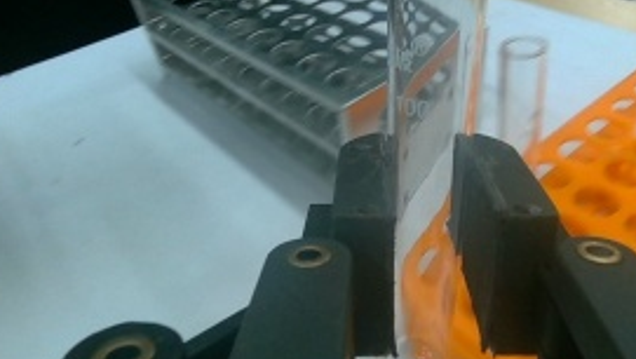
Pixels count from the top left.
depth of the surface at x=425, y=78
Looks like 7.0 cm.
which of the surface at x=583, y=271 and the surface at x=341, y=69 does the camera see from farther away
That's the surface at x=341, y=69.
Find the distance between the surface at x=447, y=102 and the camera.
Approximately 7.1 cm.
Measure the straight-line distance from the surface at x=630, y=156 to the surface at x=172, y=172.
My estimate is 25.9 cm.
